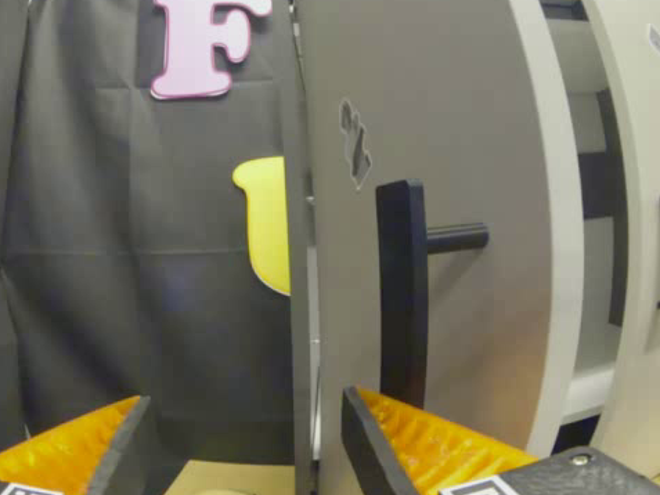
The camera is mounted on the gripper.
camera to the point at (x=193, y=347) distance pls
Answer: approx. 81.9 centimeters
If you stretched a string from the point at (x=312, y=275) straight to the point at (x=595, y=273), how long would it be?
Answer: approx. 56.9 centimeters
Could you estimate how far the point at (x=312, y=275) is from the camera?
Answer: approx. 35.8 centimeters
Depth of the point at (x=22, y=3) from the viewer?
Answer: approx. 76.0 centimeters
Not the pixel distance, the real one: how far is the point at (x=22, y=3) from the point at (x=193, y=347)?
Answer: approx. 105.7 centimeters
